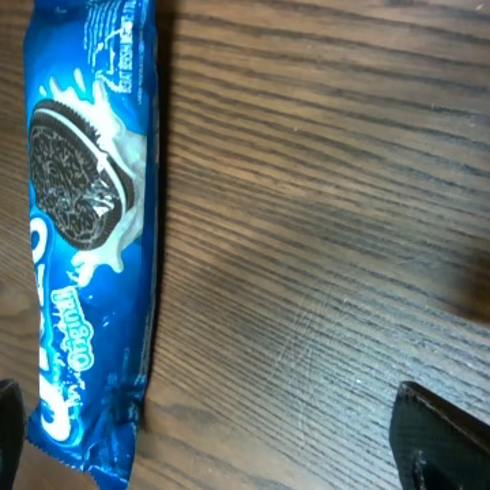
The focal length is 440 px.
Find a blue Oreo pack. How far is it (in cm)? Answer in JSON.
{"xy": [90, 38], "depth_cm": 12.9}
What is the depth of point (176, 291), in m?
0.17
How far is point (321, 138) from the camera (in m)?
0.12
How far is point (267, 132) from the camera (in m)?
0.13
